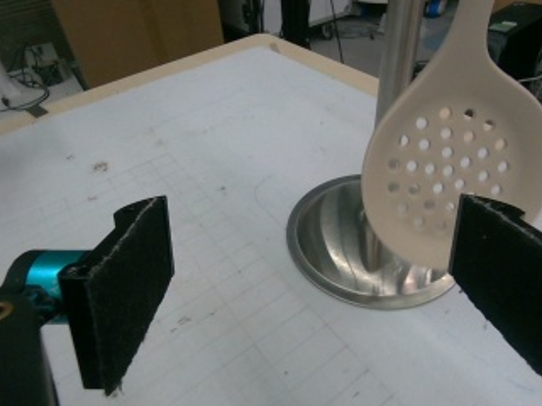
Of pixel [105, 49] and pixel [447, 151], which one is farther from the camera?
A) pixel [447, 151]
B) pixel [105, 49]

B)

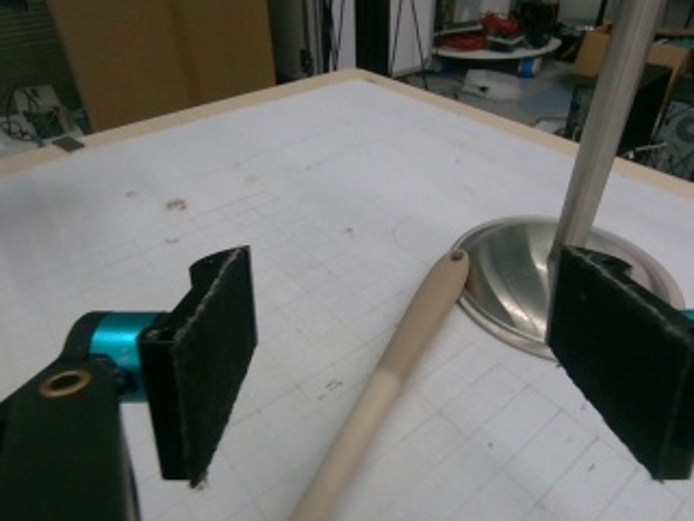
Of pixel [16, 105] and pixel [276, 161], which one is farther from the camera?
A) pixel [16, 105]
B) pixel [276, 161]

A)

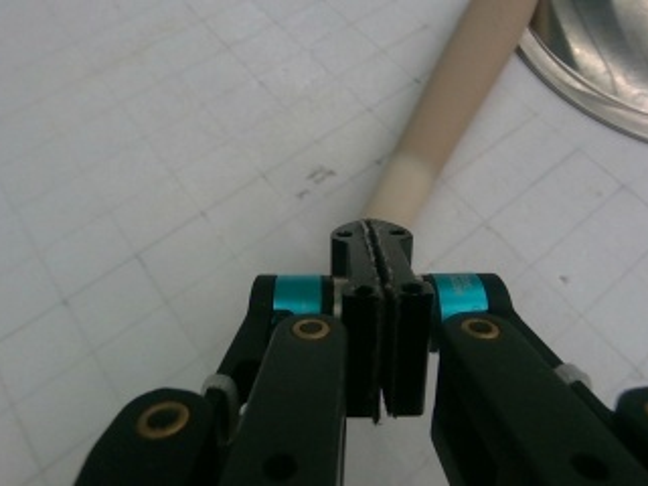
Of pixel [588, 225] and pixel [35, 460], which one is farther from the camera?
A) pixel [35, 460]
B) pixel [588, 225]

B)

